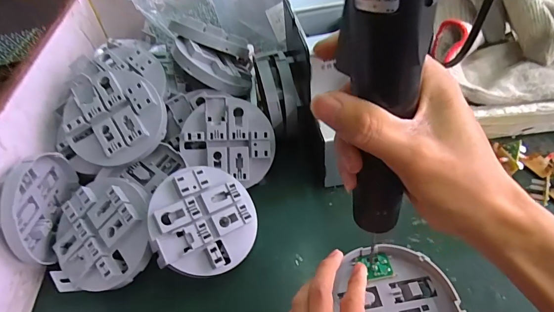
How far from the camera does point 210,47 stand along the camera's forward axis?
0.423 meters

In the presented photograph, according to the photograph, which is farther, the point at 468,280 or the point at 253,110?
the point at 253,110

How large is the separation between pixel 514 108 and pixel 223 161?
0.306 m

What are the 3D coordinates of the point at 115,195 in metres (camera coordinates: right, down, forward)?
(-0.151, 0.037, 0.336)

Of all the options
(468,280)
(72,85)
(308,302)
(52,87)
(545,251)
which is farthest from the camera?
(52,87)

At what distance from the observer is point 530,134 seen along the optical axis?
16.96 inches

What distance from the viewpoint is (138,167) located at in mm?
392

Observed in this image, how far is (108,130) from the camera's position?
0.374 m

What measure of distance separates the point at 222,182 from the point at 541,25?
0.379 m

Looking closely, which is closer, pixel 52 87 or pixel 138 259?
pixel 138 259

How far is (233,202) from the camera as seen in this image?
0.352 metres

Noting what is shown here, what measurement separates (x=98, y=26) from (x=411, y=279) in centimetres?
58.8

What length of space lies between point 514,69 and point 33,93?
0.530 metres

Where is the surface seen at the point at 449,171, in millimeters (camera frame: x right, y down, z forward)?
(88, 8, 183)

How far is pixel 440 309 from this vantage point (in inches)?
11.33

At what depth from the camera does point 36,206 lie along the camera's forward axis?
0.341 meters

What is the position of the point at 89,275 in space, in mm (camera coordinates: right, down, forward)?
(-170, 108, 325)

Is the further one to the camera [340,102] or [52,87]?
[52,87]

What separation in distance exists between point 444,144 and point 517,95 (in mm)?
238

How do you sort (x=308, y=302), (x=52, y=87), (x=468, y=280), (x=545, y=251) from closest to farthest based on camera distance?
(x=545, y=251) → (x=308, y=302) → (x=468, y=280) → (x=52, y=87)

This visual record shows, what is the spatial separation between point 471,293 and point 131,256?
11.94 inches

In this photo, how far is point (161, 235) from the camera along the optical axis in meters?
0.314

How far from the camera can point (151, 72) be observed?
0.410 m
